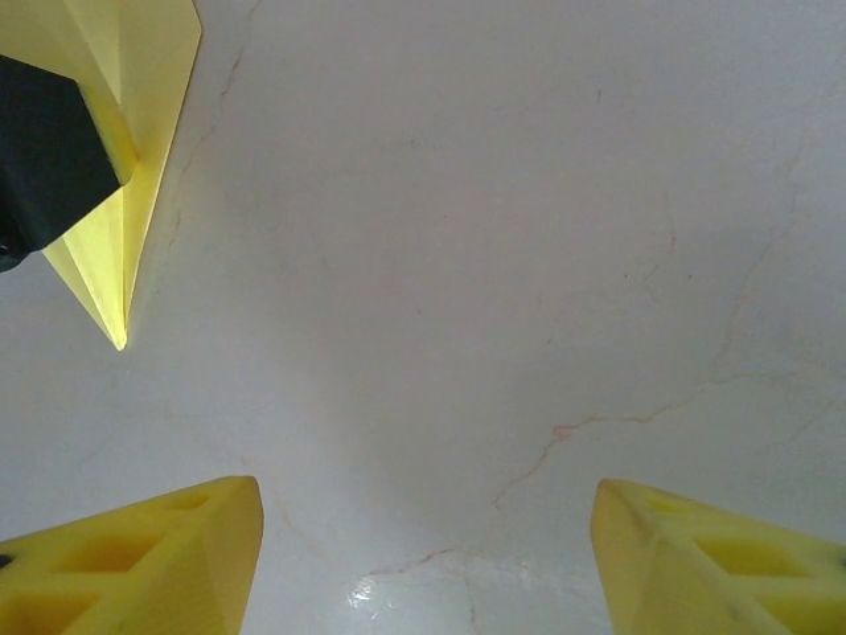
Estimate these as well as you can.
Give the lateral move that would center the gripper on the bright yellow paper plane at (127,52). Report lengths in inches. Leave out the unit. Use signs: + is right.

-4.9

What's the z-distance of the bright yellow paper plane at (127,52) from the camera? Report lengths in inches. Leave out the unit.

8.3

On the wrist camera, does the arm need to shift up or down to be pointed dead at the bright yellow paper plane at (127,52)?

up

